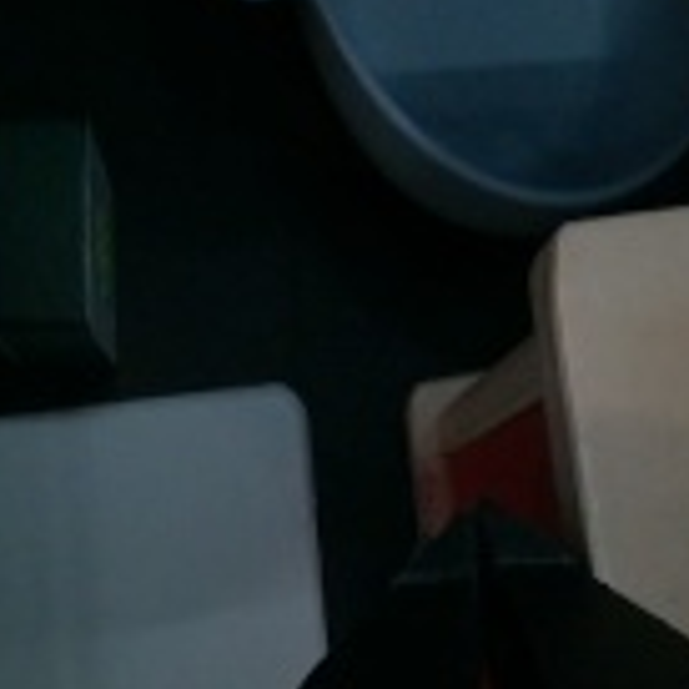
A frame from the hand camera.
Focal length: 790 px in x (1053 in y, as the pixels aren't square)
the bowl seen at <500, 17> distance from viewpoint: 26 centimeters.
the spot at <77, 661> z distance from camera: 21 centimeters.
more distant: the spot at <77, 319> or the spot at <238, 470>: The spot at <238, 470>.
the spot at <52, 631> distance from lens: 21 centimeters.
